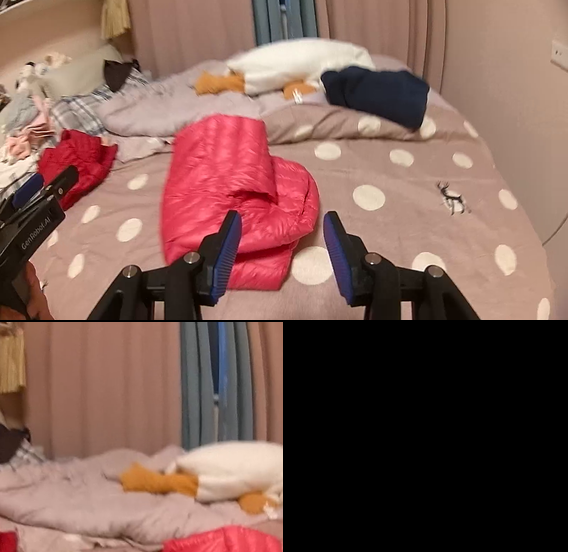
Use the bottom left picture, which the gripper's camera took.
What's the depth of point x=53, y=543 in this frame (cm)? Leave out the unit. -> 62.7
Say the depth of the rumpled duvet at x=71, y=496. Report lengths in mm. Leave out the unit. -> 842
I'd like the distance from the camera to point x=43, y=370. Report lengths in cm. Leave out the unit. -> 153.0
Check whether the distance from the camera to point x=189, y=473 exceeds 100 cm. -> No.
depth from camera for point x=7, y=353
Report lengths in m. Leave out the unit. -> 1.425
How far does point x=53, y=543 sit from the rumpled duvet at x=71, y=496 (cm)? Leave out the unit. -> 22.9
